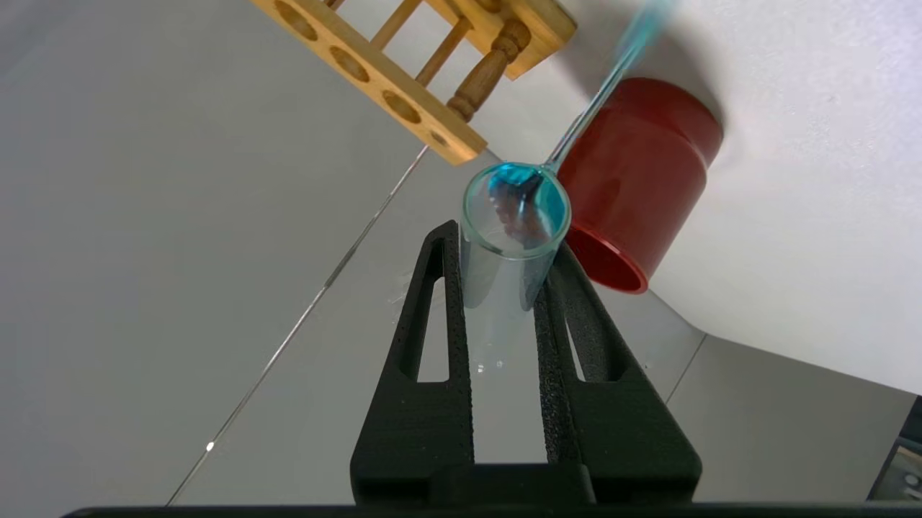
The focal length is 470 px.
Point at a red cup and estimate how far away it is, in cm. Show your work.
Pixel: (632, 175)
Opposite edges: (573, 148), (689, 213)
Apparent size = √((689 − 573)² + (213 − 148)²) = 133 px
Physical size ≈ 6.6 cm
Depth = focal length × physical size ÷ apparent size = 470 × 6.6 ÷ 133 = 23.3 cm
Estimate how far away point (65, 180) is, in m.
0.36
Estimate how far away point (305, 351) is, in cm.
42.6
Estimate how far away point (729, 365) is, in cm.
59.2
